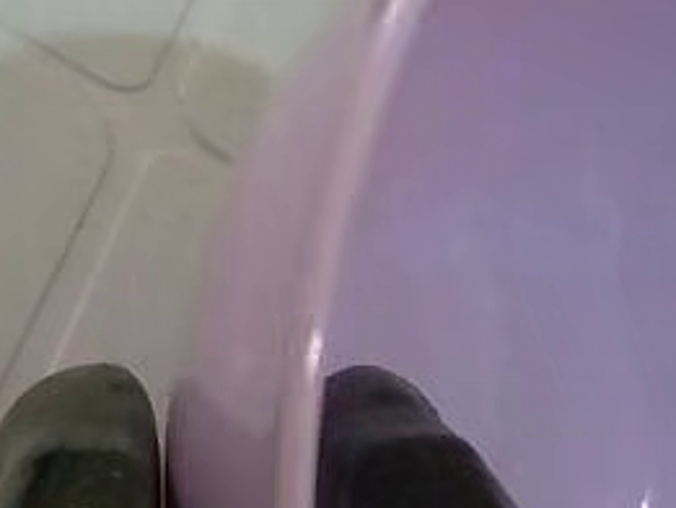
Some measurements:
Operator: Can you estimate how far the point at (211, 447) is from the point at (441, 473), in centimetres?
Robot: 1.8 centimetres
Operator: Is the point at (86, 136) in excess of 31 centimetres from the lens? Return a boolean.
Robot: False
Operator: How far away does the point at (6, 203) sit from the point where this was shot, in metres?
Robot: 0.121 metres
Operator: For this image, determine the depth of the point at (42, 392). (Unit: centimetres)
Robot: 7.8 centimetres
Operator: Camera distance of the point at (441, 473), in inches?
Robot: 2.8 inches
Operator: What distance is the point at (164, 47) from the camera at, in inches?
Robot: 5.8 inches
